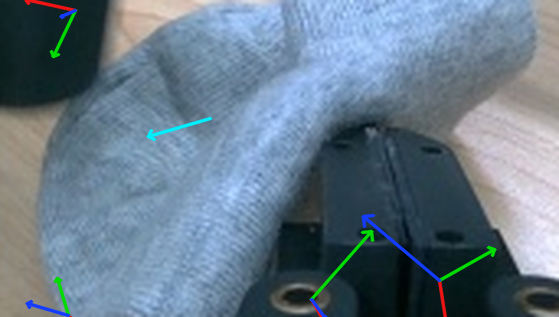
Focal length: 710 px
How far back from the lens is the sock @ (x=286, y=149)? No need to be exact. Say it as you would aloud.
Eight centimetres.
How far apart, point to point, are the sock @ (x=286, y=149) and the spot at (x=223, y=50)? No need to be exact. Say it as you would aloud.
Two centimetres.
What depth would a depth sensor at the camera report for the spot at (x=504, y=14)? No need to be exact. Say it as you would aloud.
Nine centimetres.
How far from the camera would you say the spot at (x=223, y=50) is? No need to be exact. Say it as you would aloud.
Ten centimetres.
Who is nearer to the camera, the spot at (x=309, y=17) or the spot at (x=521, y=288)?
The spot at (x=521, y=288).
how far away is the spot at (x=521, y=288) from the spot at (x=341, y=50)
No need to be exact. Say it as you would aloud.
Four centimetres.
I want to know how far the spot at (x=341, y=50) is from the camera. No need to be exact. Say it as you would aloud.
Nine centimetres.
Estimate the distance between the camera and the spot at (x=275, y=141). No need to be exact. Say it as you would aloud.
Eight centimetres.
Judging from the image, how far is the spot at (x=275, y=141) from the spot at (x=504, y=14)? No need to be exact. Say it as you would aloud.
Three centimetres.
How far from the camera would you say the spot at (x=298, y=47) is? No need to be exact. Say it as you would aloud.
Nine centimetres.
